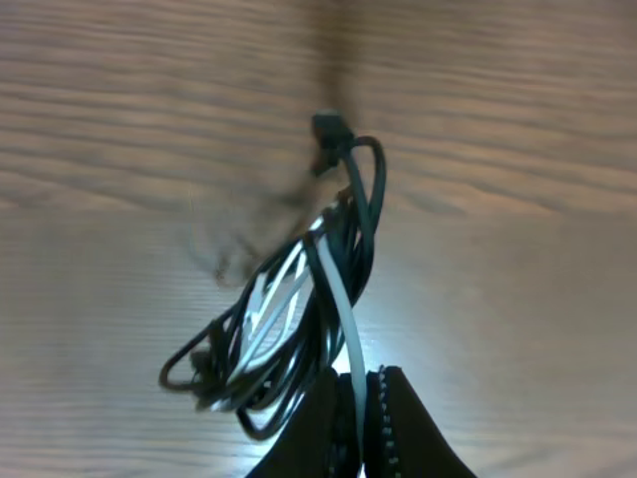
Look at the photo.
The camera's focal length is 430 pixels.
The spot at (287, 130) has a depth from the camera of 0.27 meters.
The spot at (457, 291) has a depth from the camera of 0.29 meters.
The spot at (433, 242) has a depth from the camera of 0.28 meters.
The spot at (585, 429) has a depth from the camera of 0.31 meters.
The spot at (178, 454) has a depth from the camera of 0.31 meters.
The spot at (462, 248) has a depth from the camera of 0.29 meters.
